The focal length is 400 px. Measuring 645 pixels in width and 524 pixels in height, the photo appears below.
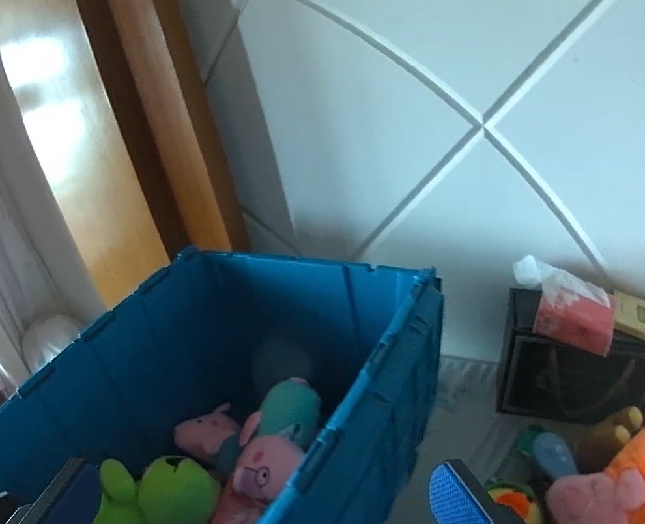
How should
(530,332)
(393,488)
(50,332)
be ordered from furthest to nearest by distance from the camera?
(50,332), (530,332), (393,488)

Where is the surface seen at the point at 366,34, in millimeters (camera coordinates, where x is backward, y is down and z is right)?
(-567, -367, 80)

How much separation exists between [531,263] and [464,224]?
12.9cm

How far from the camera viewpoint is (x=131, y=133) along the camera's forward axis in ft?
2.15

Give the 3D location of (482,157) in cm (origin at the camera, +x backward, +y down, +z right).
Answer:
(-57.8, -17.1, 25.0)

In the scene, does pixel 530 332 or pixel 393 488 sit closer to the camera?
pixel 393 488

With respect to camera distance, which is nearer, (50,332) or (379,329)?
(379,329)

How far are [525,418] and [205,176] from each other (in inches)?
27.56

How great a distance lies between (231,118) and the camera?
2.374 ft

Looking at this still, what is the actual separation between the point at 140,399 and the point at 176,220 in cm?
36.1

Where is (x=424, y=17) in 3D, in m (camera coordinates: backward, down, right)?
(-0.534, -0.391, 0.169)

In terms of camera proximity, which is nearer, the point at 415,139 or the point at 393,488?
the point at 393,488

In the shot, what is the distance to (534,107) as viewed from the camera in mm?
518

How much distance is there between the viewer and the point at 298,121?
0.68 meters

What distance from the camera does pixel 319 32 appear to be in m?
0.58

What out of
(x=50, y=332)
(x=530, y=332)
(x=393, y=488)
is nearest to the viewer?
(x=393, y=488)

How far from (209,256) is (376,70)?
0.41 meters

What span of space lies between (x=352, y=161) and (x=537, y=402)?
50.7 centimetres

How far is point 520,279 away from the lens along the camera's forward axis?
0.58m

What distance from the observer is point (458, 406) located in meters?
0.65

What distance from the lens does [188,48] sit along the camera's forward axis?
0.62 meters

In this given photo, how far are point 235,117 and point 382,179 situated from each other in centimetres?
29.7

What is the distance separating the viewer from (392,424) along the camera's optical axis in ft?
1.10
